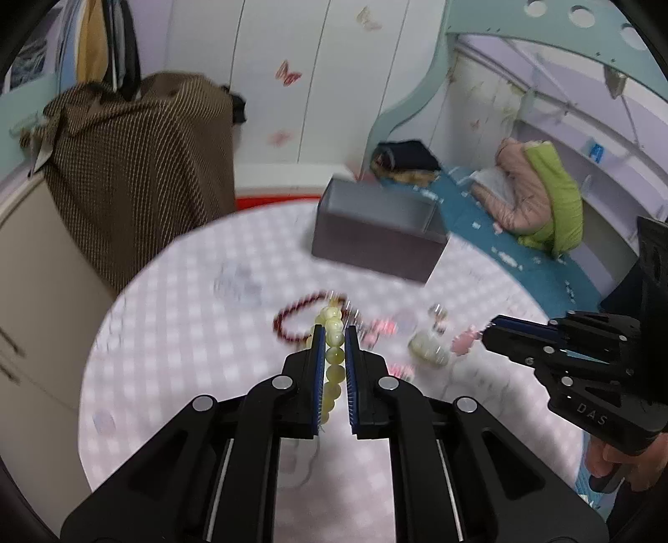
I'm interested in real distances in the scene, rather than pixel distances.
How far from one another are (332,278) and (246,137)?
118.2cm

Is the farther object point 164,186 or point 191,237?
point 164,186

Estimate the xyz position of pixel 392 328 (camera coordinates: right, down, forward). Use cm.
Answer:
(5.5, 5.7, 23.8)

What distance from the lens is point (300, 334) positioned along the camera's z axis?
222 mm

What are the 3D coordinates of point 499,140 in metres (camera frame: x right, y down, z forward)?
(1.222, -0.949, 1.441)

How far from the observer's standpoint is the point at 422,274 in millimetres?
285

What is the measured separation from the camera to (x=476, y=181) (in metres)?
1.237

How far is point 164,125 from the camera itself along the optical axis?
395 mm

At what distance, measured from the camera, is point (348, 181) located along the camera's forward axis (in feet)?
1.049

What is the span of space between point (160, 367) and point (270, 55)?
129.4 centimetres

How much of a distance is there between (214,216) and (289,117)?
772 mm

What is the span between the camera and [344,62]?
964mm

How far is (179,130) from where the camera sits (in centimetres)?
42.3

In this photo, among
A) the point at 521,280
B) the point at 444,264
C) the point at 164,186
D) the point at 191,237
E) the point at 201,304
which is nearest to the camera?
the point at 201,304

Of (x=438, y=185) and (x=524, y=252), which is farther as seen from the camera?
(x=438, y=185)

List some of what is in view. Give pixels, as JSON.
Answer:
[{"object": "yellow bead bracelet", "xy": [332, 355]}]

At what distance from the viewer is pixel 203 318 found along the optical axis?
8.38 inches

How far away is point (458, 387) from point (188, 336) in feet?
0.823
